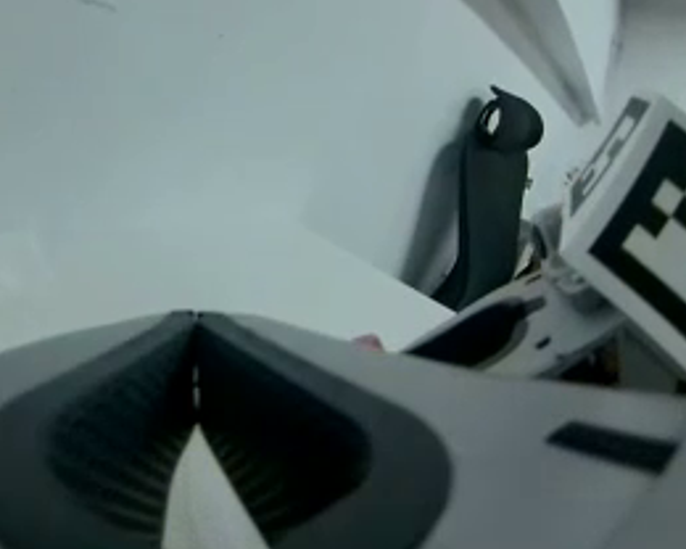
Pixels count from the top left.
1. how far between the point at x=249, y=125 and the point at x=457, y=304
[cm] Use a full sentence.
The point at x=249, y=125 and the point at x=457, y=304 are 95.9 centimetres apart.
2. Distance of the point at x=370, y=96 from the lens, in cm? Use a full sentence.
In camera coordinates, the point at x=370, y=96 has a depth of 73.5 centimetres.
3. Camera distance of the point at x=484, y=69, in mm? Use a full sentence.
Along the camera's viewing axis, the point at x=484, y=69 is 1163 millimetres out.
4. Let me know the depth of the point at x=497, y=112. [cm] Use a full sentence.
The distance between the lens and the point at x=497, y=112 is 114.6 centimetres.
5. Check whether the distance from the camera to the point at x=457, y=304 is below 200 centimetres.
yes
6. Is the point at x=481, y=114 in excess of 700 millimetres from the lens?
yes
